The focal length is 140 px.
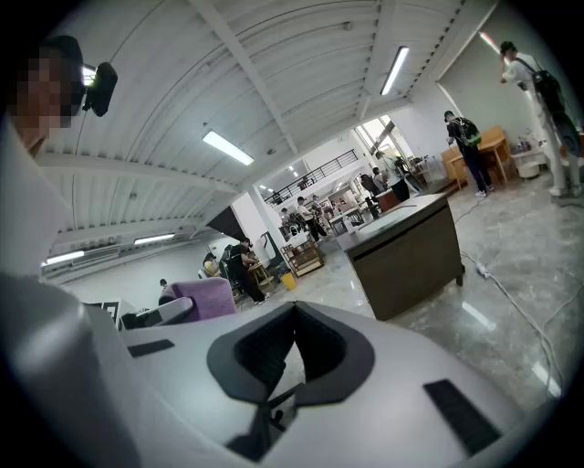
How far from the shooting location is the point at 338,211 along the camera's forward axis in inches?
135.08

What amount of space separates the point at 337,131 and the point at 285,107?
171.6 cm

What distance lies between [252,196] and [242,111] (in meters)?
2.21

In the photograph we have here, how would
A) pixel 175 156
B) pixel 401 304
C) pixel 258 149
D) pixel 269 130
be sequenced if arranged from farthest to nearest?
1. pixel 258 149
2. pixel 269 130
3. pixel 175 156
4. pixel 401 304

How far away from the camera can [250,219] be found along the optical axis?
4370 millimetres

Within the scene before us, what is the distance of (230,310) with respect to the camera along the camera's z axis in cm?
20.0

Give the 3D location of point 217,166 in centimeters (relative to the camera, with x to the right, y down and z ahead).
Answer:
(-159.9, -139.6, 244.9)

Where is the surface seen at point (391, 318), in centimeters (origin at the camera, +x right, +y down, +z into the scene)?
(71.8, 62.4, 80.7)

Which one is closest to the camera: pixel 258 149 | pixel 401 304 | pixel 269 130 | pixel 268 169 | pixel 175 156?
pixel 401 304

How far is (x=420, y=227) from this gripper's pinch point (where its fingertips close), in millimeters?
962

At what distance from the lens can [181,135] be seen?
1.32 metres

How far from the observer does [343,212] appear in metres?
3.36

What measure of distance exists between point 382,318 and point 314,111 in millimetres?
3374

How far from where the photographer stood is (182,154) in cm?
162.7

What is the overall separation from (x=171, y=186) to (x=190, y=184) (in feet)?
1.42

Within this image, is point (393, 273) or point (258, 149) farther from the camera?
point (258, 149)

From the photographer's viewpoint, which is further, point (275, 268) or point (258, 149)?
point (275, 268)

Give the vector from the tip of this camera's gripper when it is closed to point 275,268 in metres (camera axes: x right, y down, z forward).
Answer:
(-0.555, 0.880, 3.635)

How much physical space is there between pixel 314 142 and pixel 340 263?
296.9cm

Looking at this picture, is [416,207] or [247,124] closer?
[416,207]

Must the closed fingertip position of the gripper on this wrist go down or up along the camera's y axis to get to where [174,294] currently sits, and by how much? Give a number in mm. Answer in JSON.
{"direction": "down", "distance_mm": 41}

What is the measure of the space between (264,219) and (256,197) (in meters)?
0.63

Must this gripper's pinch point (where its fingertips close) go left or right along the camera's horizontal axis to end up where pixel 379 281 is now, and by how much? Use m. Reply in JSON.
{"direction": "right", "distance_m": 0.541}

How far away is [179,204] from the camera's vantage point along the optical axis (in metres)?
2.74

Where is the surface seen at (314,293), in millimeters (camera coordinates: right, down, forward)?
(293, 913, 2021)

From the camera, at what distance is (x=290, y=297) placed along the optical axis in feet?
7.60

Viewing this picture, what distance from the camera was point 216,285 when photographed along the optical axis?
0.21m
